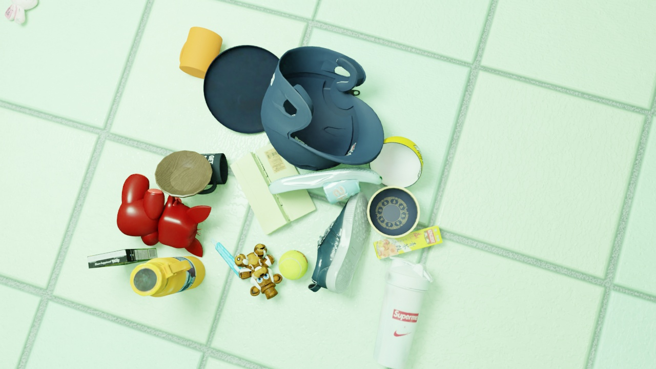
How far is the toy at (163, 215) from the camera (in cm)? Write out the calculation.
Edges: (117, 212), (203, 253)
Actual span across the view ≈ 20.9 cm
Apparent span = √((203 - 117)² + (253 - 212)²) = 95 px
Focal length ≈ 470 px
Depth = focal length · actual span / apparent span = 470 · 20.9 / 95 = 103.4 cm
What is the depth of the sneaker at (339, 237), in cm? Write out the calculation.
Edges: (361, 192), (324, 288)
Actual span across the view ≈ 22.4 cm
Apparent span = √((361 - 324)² + (288 - 192)²) = 103 px
Depth = focal length · actual span / apparent span = 470 · 22.4 / 103 = 102.2 cm
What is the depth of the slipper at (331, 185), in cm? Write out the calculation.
Edges: (270, 192), (382, 178)
Actual span across the view ≈ 24.4 cm
Apparent span = √((382 - 270)² + (192 - 178)²) = 113 px
Depth = focal length · actual span / apparent span = 470 · 24.4 / 113 = 101.5 cm
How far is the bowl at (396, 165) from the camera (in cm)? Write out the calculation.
Edges: (369, 163), (423, 163)
Actual span across the view ≈ 11.7 cm
Apparent span = 423 - 369 = 54 px
Depth = focal length · actual span / apparent span = 470 · 11.7 / 54 = 101.8 cm
